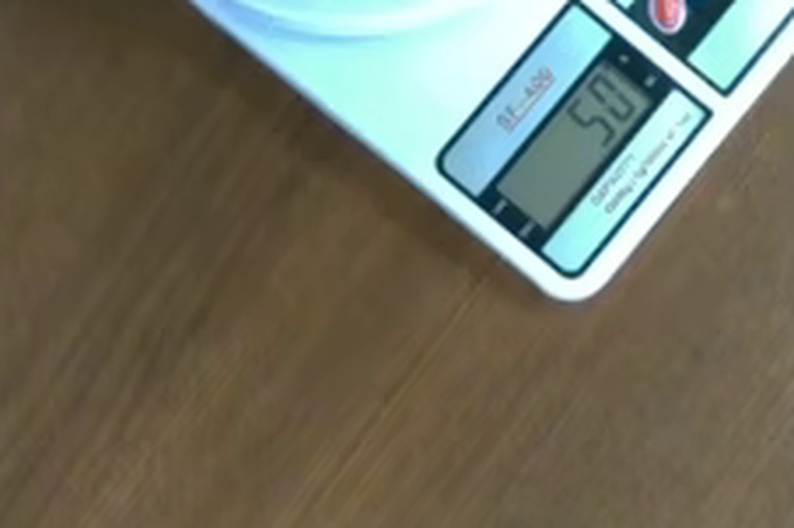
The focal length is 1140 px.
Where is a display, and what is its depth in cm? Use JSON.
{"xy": [578, 141], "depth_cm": 34.2}
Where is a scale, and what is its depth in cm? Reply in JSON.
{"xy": [540, 64], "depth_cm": 34.3}
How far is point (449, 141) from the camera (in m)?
0.340
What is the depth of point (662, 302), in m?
0.353
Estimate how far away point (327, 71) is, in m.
0.341
